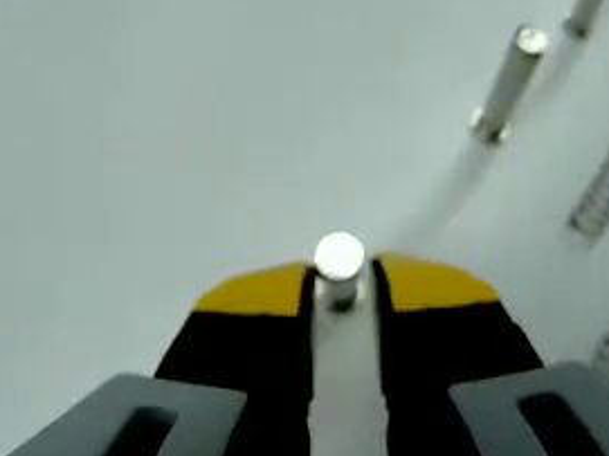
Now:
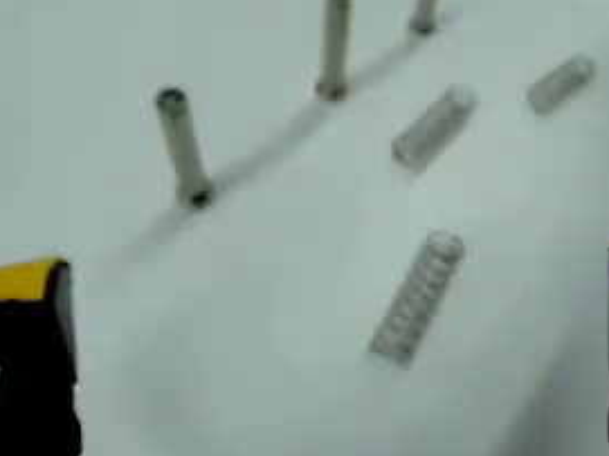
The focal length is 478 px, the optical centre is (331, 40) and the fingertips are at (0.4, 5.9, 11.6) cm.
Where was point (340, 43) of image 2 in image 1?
[517, 88]
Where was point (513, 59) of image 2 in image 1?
out of view
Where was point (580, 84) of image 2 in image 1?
out of view
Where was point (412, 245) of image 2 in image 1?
[591, 339]
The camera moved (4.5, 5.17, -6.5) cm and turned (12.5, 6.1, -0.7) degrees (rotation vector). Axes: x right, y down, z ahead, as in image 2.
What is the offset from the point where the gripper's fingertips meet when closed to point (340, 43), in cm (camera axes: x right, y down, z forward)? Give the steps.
Match in image 1: (517, 88)
Lens distortion: small
Corrected for the turn = (517, 88) rotated by (-12.5, -6.1, 0.7) degrees = (466, 196)
Shift in y = 196 - 43 = 153 px
Pixels from centre = 196 - 40 = 156 px
Depth = (focal length × move down - pixels from centre × move ahead) / shift = (478 × 5.17 - 156 × (-6.5)) / 153 = (2471.26 - (-1014)) / 153 = 3485.26 / 153 = 22.8 cm
Right of the camera = (x - centre x) × depth / focal length = (340 - 331) × 22.8 / 478 = 0.4 cm
Down from the camera = (y - centre y) × depth / focal length = (43 - 40) × 22.8 / 478 = 0.1 cm
Offset = (right, down, depth) - fingertips = (0.4, 0.1, 22.8) - (0.4, 5.9, 11.6) = (0.0, -5.8, 11.2) cm
Would the fingertips close on that exact spot? no
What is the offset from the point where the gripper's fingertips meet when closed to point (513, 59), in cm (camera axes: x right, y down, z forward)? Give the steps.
Match in image 1: out of view, so can't triangulate
Depth by eye ≈ 27.2 cm
Right of the camera ≈ 10.9 cm
Down from the camera ≈ 1.1 cm
Offset = (right, down, depth) - fingertips = (10.9, 1.1, 27.2) - (0.4, 5.9, 11.6) = (10.5, -4.8, 15.6) cm
Would the fingertips close on that exact spot? no
